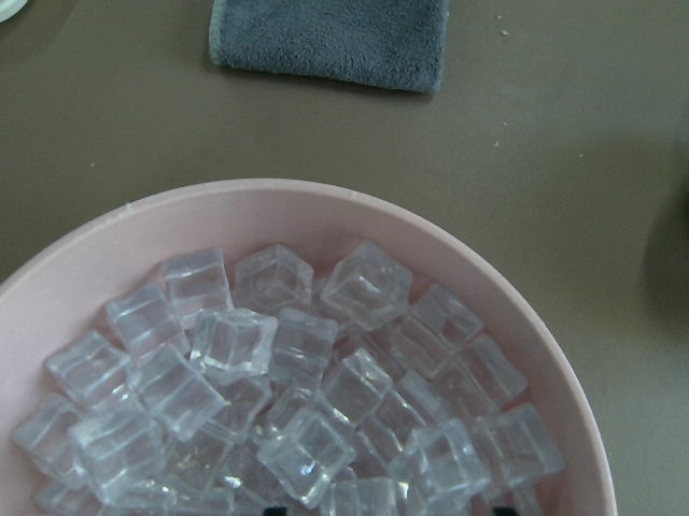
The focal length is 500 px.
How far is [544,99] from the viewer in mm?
276

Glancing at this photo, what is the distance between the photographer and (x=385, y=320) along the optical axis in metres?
0.180

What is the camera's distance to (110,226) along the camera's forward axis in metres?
0.148

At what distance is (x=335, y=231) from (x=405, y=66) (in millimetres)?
129

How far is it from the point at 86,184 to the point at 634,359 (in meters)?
0.289

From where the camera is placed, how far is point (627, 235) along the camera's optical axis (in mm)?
262

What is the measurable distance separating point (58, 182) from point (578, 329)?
0.272 metres

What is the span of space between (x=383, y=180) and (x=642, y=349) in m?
0.157

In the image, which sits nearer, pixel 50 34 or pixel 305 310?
pixel 305 310

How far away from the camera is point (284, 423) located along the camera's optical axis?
0.578ft

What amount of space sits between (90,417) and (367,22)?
229 mm

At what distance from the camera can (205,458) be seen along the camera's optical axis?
0.581 feet

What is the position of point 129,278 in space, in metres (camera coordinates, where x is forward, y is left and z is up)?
(0.177, 0.077, -0.008)

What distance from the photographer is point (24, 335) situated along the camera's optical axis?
15.6cm

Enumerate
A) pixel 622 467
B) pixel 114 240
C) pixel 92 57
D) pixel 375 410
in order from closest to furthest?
pixel 114 240, pixel 375 410, pixel 622 467, pixel 92 57

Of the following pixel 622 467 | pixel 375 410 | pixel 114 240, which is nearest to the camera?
pixel 114 240

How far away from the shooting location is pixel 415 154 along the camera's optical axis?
10.40 inches

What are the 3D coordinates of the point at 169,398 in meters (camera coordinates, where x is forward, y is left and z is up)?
(0.173, 0.061, -0.049)

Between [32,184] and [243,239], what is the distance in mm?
141

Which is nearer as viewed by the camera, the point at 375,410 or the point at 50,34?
the point at 375,410

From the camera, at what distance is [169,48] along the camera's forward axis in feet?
0.880

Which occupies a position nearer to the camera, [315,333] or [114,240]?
[114,240]

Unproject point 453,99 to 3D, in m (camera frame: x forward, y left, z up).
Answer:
(0.272, -0.059, 0.086)
